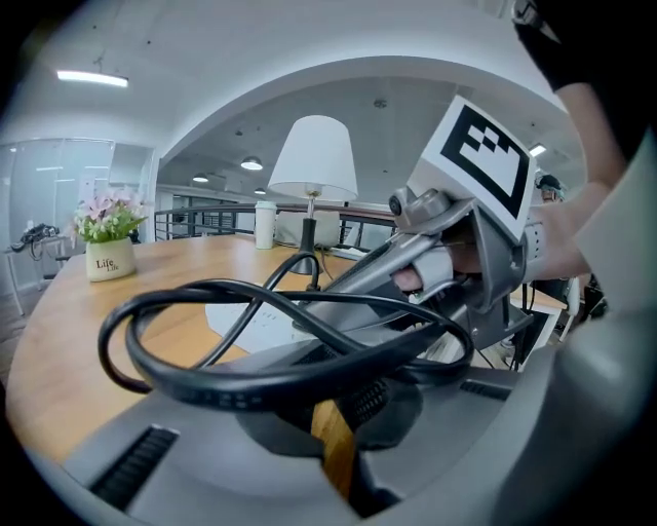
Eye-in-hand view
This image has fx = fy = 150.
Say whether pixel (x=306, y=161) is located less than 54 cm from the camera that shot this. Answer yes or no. yes
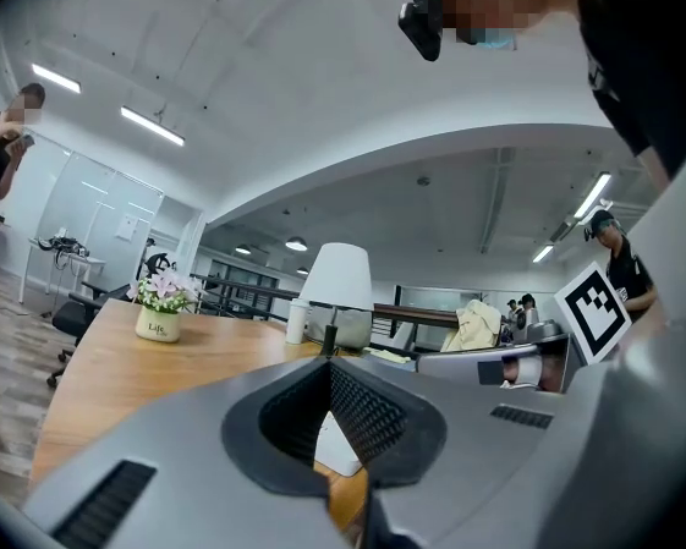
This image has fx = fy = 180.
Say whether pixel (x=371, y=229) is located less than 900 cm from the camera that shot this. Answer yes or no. yes
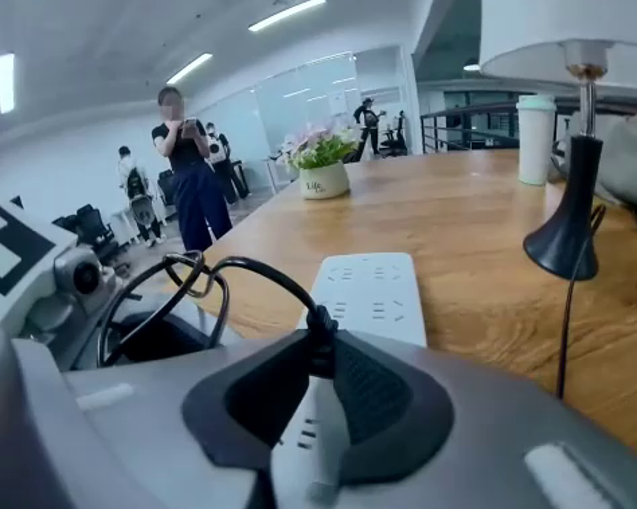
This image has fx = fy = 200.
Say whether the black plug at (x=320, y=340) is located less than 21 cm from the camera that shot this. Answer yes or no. yes
